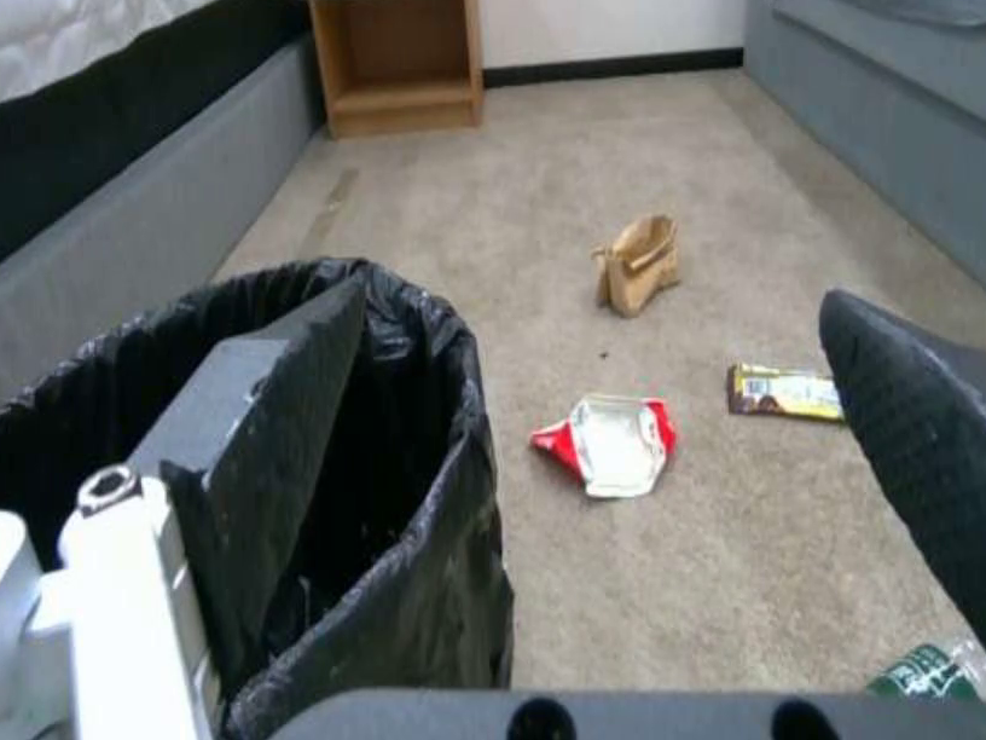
the red-and-white wrapper @ [614, 443] tip-to-tip length - 0.158 m
